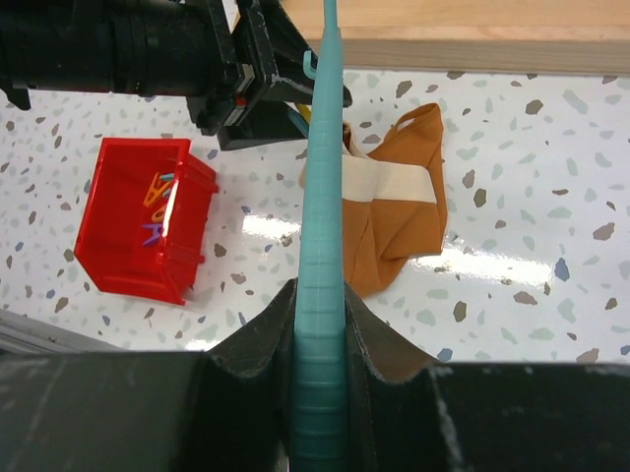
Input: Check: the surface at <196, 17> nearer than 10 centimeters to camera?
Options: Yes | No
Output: No
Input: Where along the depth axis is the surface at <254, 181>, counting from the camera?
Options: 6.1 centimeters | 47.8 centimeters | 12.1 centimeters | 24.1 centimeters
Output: 47.8 centimeters
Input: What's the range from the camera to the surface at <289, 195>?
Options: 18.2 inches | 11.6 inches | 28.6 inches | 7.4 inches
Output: 18.2 inches
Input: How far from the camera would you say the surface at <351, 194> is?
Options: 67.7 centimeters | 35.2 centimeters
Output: 35.2 centimeters
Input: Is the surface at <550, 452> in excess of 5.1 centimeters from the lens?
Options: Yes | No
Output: No
